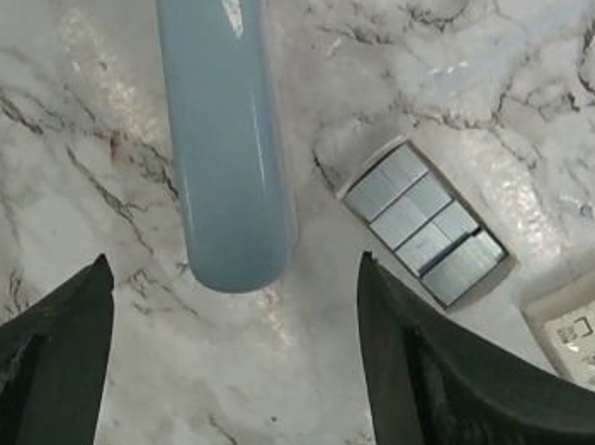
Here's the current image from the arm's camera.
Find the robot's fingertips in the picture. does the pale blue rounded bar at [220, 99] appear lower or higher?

Higher.

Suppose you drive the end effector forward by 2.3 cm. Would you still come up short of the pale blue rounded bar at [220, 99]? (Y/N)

Y.

